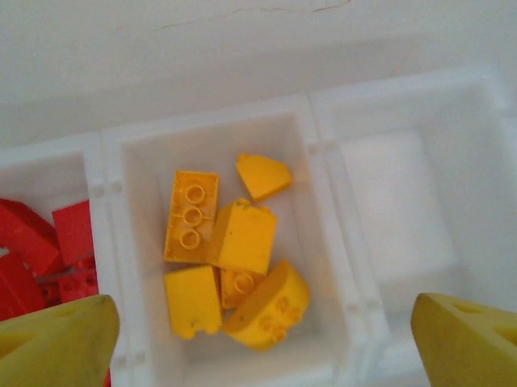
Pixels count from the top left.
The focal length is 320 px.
If the lego located at (275,306) were stacked directly on top of the small yellow square plastic brick located at (192,289), which way would the lego located at (275,306) have to shift sideways in the image: left or right?

left

From the camera's view, can you rule out the small yellow square plastic brick located at (192,289) being to the right of the lego located at (275,306)?

yes

